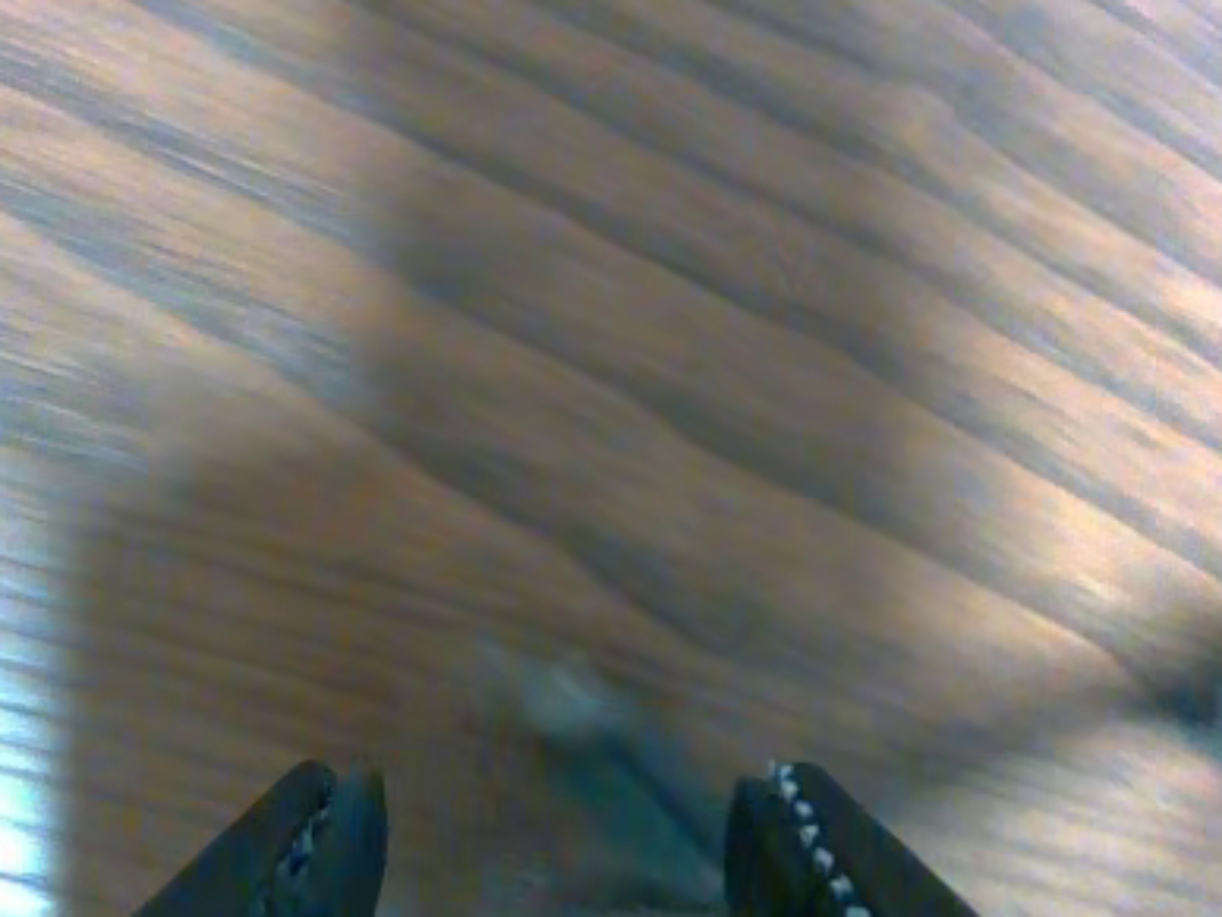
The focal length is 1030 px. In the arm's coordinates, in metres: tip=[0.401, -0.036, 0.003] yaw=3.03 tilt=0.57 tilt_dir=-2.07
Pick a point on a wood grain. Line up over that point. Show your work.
Wood grain: at (826, 304)
Spot straight below the gripper: (520, 787)
Error right in the picture ~ 0.034 m
Error up in the picture ~ 0.053 m
Picture right, in the arm's axes = (cos(yaw), sin(yaw)) = (cos(3.03), sin(3.03)) = (-0.994, 0.111)
Picture up, in the arm's axes = (-sin(yaw), cos(yaw)) = (-0.111, -0.994)
Move = error right * picture right + error up * picture up = 0.034 * (-0.994, 0.111) + 0.053 * (-0.111, -0.994) = (-0.040, -0.049) m
New position = tip + move = (0.401, -0.036) + (-0.040, -0.049) = (0.361, -0.085) m
Distance to move = sqrt((-0.040)**2 + (-0.049)**2) = 0.063 m
Lined up before the move (within 0.02 m)? 0.063 >= 0.02, so no
